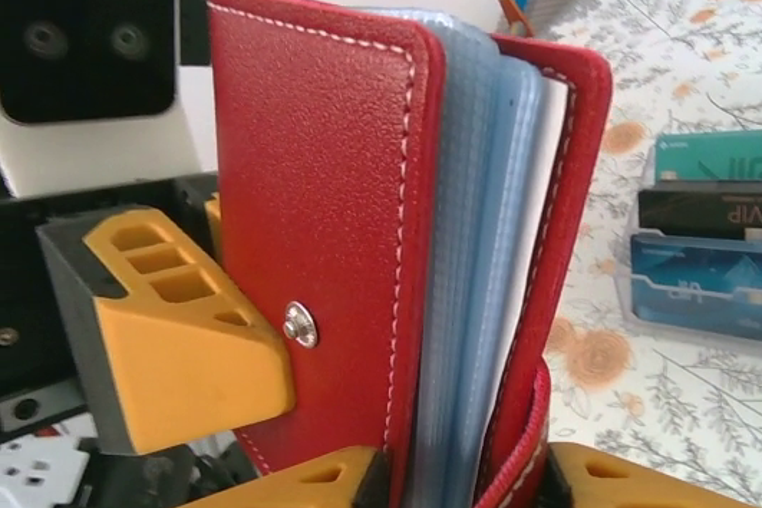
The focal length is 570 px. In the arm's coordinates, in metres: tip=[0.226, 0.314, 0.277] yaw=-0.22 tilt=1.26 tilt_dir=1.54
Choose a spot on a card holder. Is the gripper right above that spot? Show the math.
Card holder: pixel (343, 240)
Spot straight below the gripper: (462, 473)
Error right in the picture ≈ 0.002 m
Error up in the picture ≈ 0.022 m
Picture right, in the arm's axes = (cos(yaw), sin(yaw)) = (cos(-0.22), sin(-0.22)) = (0.976, -0.218)
Picture up, in the arm's axes = (-sin(yaw), cos(yaw)) = (0.218, 0.976)
Move = error right × picture right + error up × picture up = 0.002 × (0.976, -0.218) + 0.022 × (0.218, 0.976) = (0.007, 0.021) m
New position = tip + move = (0.226, 0.314) + (0.007, 0.021) = (0.233, 0.335) m
Length of the move = √(0.007² + 0.021²) = 0.022 m
Lined up (within 0.02 m)? 0.022 ≥ 0.02, so no
